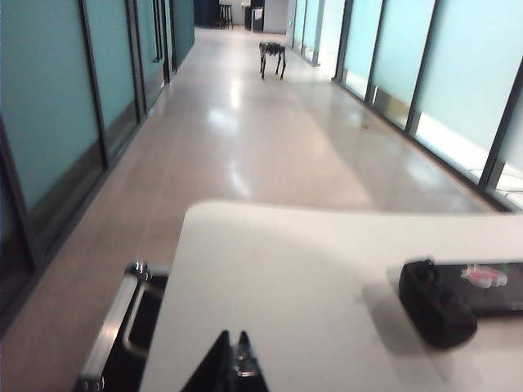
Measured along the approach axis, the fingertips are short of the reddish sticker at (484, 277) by 10.9 in.
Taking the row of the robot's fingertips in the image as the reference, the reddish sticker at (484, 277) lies above it.
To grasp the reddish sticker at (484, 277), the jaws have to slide right.
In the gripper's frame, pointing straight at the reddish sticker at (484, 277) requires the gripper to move down.
